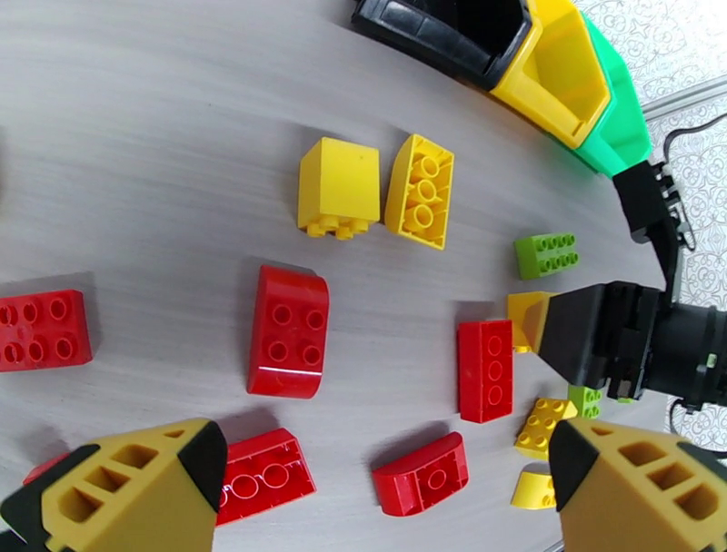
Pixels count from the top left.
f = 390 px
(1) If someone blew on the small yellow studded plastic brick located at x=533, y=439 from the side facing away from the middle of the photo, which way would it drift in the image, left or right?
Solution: left
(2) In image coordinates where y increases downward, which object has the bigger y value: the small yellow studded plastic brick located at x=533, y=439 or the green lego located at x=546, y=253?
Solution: the small yellow studded plastic brick
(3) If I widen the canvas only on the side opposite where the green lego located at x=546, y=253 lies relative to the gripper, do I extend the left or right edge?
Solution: left
